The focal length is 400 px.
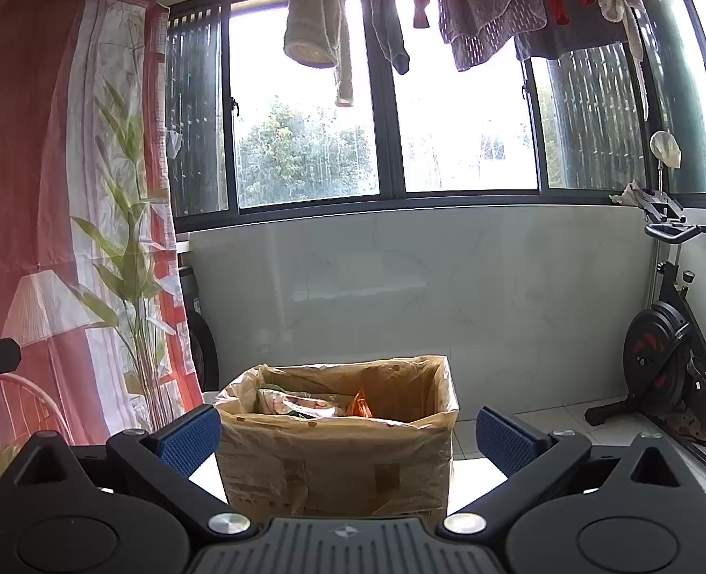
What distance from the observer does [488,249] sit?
1653 mm

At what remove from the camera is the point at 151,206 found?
2.973ft

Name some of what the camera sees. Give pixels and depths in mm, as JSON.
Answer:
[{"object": "cardboard box", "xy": [339, 471], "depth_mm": 425}, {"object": "exercise bike", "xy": [682, 353], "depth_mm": 1173}, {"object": "tiled wall", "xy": [456, 289], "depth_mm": 1681}]

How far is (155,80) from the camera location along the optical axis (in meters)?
0.90

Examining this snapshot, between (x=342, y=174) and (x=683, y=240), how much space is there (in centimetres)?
142.3

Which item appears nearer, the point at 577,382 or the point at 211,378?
the point at 211,378

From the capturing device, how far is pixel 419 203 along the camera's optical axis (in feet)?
5.70

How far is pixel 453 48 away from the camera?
4.321ft

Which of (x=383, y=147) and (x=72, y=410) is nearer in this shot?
(x=72, y=410)

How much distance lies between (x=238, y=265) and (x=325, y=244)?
0.39 m

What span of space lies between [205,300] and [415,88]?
136.5 centimetres

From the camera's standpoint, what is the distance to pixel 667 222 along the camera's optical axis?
1.20 meters

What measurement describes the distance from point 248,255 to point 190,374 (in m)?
0.75

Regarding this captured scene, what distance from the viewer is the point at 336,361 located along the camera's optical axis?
68.52 inches

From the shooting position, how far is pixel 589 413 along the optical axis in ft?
5.09

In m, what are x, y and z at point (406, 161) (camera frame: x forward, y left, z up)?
(1.757, -0.243, 0.569)

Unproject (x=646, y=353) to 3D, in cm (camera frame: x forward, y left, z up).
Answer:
(140.0, -128.2, -26.6)
